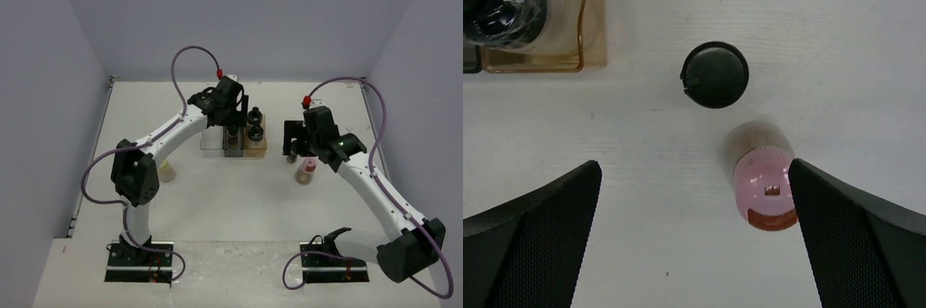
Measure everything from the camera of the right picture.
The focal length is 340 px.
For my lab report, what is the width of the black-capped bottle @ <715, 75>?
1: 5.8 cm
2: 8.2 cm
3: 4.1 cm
3
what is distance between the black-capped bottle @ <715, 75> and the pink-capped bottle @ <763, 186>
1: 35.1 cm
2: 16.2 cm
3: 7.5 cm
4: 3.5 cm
3
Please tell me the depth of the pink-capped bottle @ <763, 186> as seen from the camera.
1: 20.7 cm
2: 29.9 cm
1
